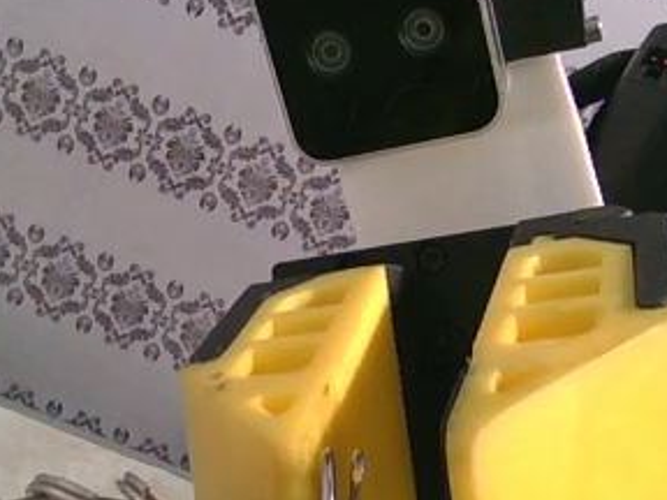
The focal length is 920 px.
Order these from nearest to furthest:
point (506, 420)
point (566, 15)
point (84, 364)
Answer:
point (506, 420) < point (566, 15) < point (84, 364)

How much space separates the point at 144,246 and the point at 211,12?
0.187 m

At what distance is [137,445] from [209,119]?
27.7 cm

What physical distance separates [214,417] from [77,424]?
673mm

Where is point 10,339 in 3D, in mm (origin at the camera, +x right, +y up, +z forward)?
(-263, -73, 739)

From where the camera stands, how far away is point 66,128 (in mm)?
699

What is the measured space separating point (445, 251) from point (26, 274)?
61.2 centimetres

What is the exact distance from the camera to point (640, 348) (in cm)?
10.7

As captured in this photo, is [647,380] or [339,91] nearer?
[647,380]

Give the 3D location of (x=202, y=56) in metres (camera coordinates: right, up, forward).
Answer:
(-0.098, 0.144, 0.681)

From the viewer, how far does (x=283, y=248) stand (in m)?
0.710

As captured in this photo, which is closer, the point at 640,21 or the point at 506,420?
the point at 506,420

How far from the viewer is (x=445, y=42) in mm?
173

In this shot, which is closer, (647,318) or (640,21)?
(647,318)

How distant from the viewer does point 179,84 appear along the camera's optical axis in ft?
2.254

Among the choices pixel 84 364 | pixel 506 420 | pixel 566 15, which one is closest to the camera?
pixel 506 420

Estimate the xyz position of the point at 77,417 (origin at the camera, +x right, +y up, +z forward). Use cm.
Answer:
(-21.1, -13.9, 75.1)

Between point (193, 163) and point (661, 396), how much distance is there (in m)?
0.615

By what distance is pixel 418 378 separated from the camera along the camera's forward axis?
6.57 inches

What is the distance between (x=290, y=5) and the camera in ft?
0.582

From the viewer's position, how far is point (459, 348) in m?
0.173

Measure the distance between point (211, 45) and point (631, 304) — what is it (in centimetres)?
59.6

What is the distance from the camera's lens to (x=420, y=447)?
0.529 ft
